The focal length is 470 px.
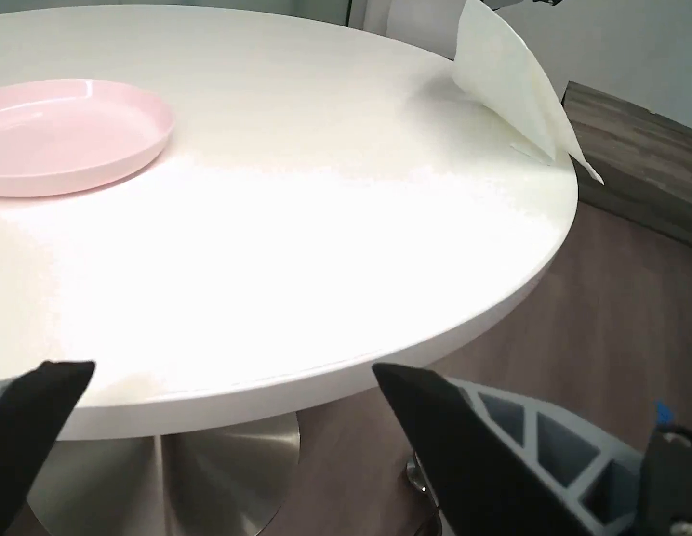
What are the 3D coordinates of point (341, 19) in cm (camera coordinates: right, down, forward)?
(1.3, -110.9, 204.5)

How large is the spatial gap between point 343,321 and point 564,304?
1.523 metres

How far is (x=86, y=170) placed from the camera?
0.252 meters

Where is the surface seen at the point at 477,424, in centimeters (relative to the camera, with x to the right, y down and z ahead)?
(2.3, 2.7, 8.4)

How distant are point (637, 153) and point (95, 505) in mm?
3264

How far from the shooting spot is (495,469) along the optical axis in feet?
0.263

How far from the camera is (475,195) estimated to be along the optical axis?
1.141 feet

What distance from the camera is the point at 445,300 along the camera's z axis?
0.247 metres

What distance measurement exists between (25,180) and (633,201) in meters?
2.672

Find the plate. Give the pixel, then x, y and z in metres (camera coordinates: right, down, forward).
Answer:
[46,137], at (-0.221, -0.099, 0.307)

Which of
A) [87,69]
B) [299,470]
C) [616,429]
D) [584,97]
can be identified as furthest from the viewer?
[584,97]

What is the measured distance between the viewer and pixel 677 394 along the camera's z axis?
134.7cm

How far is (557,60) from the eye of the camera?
2.006 metres

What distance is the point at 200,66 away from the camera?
1.657ft

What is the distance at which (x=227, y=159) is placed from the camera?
0.328 m

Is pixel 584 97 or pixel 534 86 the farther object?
pixel 584 97

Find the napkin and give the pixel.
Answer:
(509, 85)

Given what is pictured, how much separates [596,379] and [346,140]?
122.5cm

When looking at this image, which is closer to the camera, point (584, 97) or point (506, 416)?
point (506, 416)
